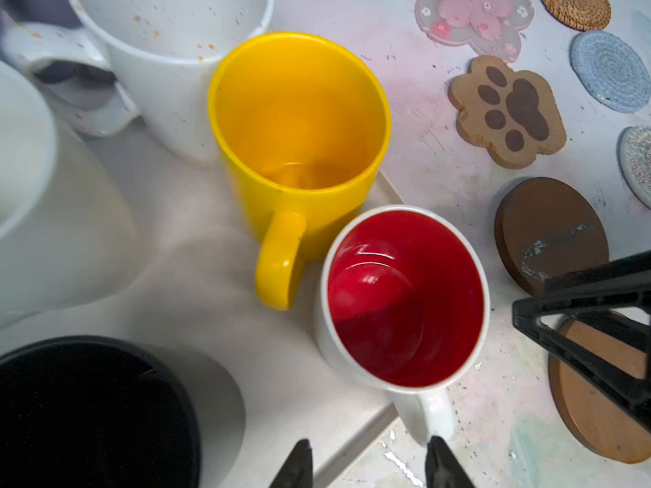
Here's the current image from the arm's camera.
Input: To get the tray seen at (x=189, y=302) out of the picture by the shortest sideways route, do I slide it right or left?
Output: left
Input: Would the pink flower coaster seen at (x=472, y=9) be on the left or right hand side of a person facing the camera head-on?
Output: left
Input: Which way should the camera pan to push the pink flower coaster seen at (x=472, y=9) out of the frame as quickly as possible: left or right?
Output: left
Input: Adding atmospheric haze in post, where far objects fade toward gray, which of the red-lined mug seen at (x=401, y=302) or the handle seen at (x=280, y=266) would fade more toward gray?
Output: the red-lined mug
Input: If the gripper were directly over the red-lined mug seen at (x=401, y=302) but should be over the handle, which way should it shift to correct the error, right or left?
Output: left
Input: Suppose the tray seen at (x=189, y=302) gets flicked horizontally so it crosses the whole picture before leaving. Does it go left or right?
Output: right
